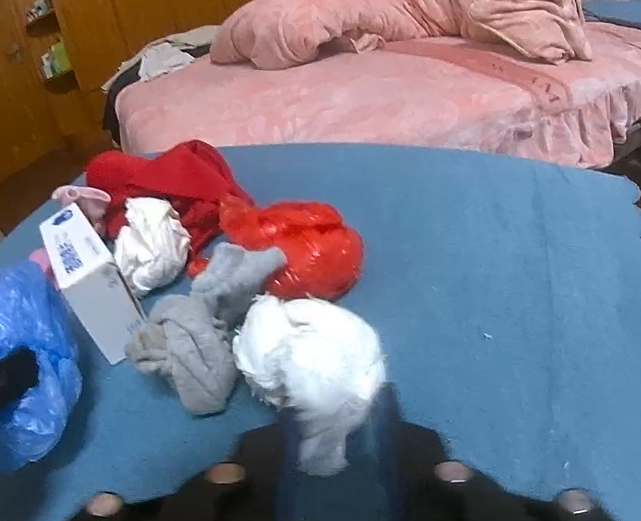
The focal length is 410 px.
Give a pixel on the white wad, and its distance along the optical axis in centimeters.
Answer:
(311, 357), 11.8 centimeters

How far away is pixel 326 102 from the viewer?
61.5 cm

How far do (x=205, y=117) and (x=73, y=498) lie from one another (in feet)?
2.075

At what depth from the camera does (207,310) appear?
0.524 feet

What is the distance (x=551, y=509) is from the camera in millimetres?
58

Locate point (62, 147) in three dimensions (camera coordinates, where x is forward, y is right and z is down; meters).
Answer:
(2.837, -2.160, -0.988)

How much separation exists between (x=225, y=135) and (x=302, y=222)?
0.420 metres

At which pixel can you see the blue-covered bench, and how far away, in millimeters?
[503,269], 201 millimeters

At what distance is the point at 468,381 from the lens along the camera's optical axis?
15.5 centimetres

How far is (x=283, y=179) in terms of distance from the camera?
0.314 meters

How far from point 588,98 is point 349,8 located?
57.8cm

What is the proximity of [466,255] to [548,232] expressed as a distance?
0.059 m

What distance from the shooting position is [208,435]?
0.155 meters

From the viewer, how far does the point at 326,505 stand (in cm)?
12.6

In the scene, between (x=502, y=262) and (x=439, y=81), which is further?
(x=439, y=81)

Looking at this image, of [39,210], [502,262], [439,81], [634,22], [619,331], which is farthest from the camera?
[634,22]

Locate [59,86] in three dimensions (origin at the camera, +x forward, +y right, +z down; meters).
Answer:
(2.423, -1.977, -1.352)

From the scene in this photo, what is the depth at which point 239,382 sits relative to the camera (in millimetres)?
174

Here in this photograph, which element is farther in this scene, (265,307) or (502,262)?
(502,262)
